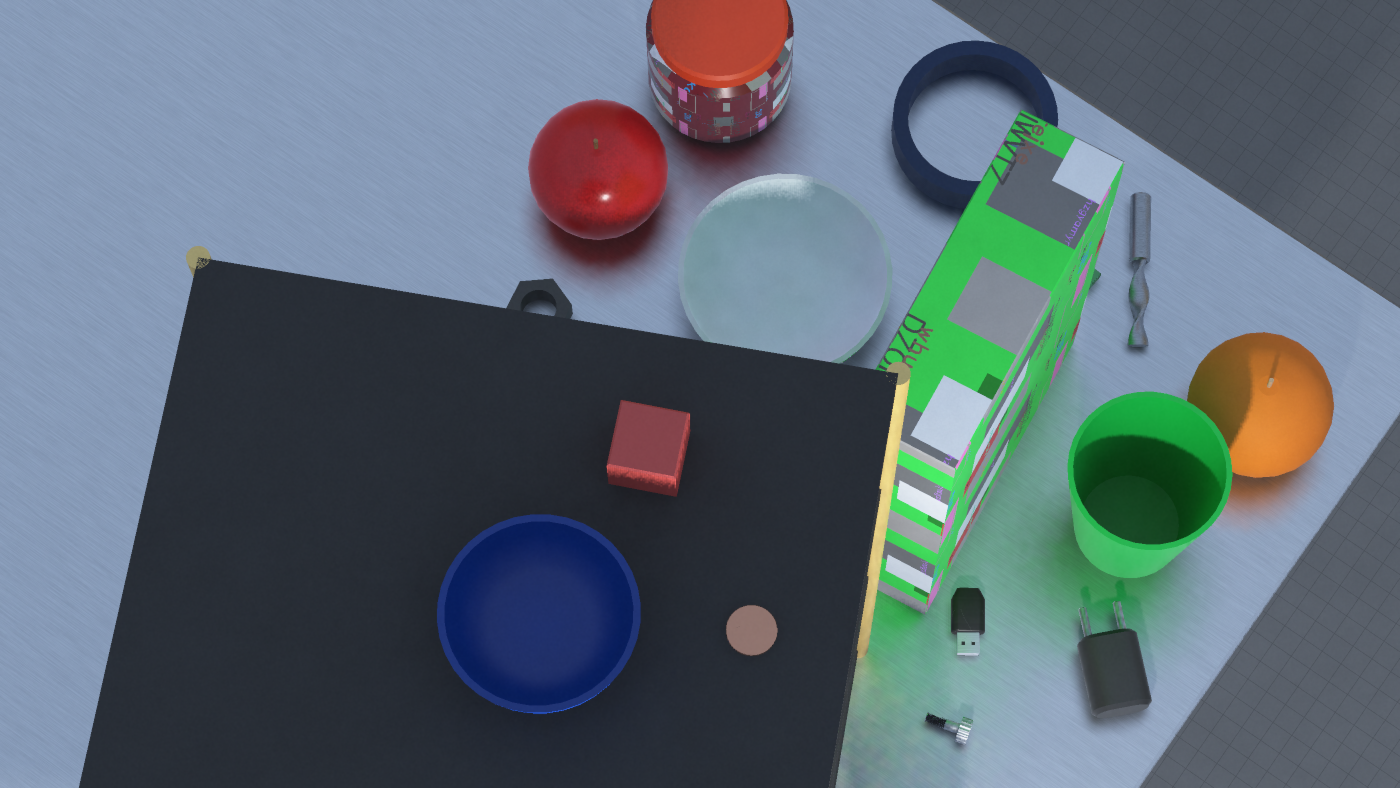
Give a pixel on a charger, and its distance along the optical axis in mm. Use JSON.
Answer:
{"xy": [1113, 668], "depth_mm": 2083}

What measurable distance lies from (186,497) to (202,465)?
0.01 m

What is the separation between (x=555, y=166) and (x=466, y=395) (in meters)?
0.52

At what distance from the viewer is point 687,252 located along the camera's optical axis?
2.15 m

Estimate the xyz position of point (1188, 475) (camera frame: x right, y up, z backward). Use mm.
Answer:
(264, -44, -2092)

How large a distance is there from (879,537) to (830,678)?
285 millimetres

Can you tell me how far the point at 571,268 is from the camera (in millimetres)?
2177

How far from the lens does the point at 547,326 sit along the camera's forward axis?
5.345ft

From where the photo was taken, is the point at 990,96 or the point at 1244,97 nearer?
the point at 990,96

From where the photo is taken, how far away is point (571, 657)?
1.58m

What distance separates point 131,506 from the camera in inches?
84.22

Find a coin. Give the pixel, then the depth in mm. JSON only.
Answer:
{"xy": [751, 630], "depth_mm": 1589}

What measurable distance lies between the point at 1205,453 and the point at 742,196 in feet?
0.99

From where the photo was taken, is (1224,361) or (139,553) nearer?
(139,553)

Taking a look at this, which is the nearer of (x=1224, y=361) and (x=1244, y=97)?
(x=1224, y=361)

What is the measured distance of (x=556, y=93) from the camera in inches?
86.92

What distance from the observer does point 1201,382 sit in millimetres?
2098

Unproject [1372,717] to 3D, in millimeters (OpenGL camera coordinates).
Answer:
(489, -235, -2818)

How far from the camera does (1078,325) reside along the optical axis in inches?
83.92
